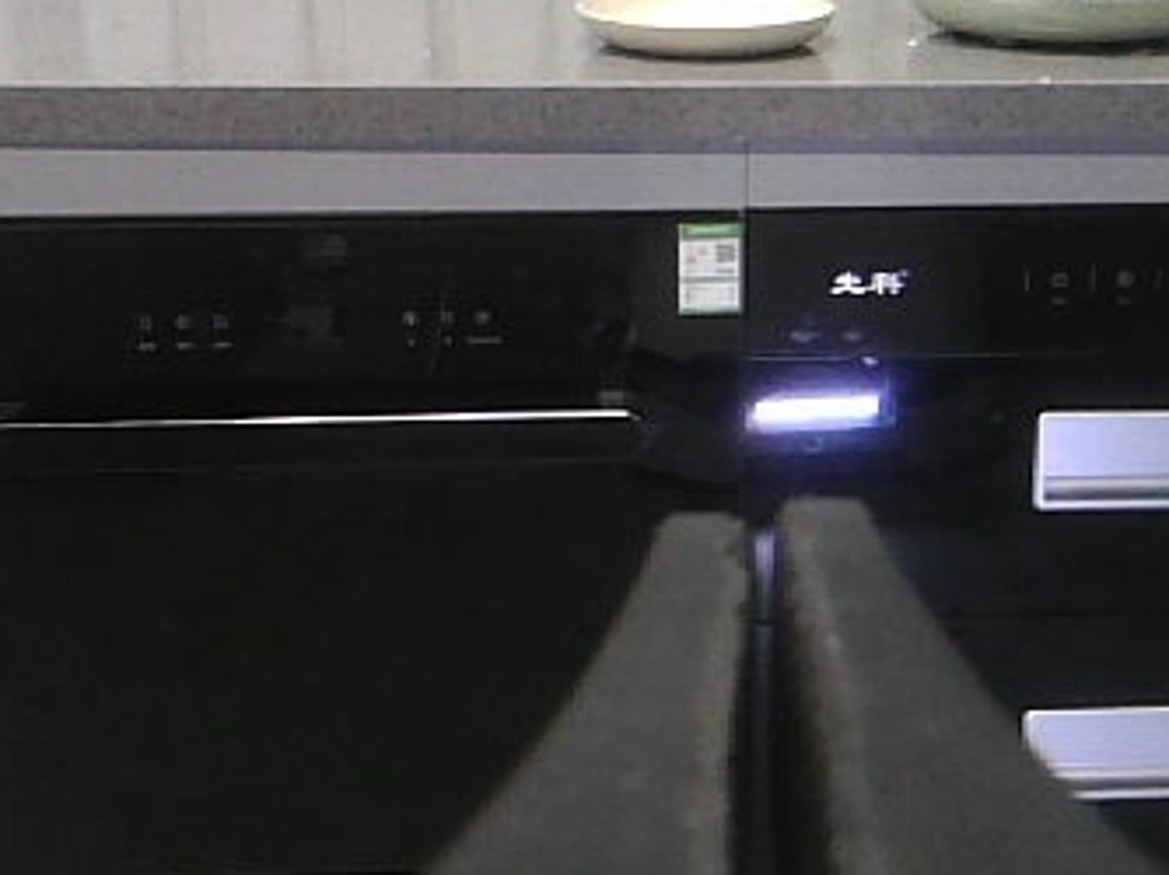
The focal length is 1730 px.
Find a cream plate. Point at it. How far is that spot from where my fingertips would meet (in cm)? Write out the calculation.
Where the fingertips would meet: at (769, 620), depth: about 12.0 cm
Cream plate: at (698, 19), depth: about 134.0 cm
Forward = object depth - fingertip depth = 134.0 - 12.0 = 122.0 cm
Right of the fingertips: about -5.2 cm
Down from the fingertips: about -16.1 cm
Distance = sqrt(forward^2 + right^2 + down^2) = sqrt(122.0^2 + (-5.2)^2 + (-16.1)^2) = 123.2 cm
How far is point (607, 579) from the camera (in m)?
1.23
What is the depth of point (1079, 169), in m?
1.19
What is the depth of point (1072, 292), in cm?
121.4
